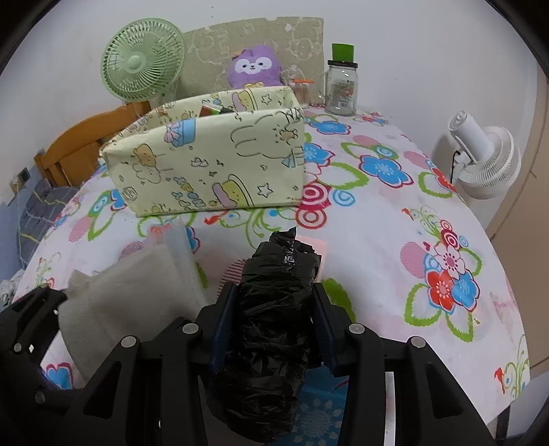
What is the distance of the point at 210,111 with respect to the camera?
0.232 m

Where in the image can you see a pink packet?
[314, 245]

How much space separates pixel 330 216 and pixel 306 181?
62 mm

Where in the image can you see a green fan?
[142, 65]

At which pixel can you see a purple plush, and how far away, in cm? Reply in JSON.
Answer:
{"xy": [255, 65], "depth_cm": 38.9}

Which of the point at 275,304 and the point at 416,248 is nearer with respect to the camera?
the point at 275,304

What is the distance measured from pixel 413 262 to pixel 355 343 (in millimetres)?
126

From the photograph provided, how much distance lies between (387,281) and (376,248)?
1.30 inches

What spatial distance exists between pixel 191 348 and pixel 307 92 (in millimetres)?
567

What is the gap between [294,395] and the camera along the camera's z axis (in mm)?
77

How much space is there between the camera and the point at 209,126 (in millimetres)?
139

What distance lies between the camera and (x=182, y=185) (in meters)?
0.180

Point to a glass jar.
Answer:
[341,89]

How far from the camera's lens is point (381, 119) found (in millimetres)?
426

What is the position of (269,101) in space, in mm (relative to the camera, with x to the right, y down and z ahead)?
(-5, -184, 248)

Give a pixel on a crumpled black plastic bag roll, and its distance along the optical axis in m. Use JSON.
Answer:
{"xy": [274, 325], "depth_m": 0.096}

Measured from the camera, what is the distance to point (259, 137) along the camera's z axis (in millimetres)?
150

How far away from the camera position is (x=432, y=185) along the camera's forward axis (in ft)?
0.758

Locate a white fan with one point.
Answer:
(480, 161)

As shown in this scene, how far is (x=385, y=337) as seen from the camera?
0.116 metres

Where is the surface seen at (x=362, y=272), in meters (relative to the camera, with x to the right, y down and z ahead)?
(0.070, 0.029, 0.153)

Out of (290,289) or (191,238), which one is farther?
(191,238)

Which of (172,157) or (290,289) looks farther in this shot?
(172,157)
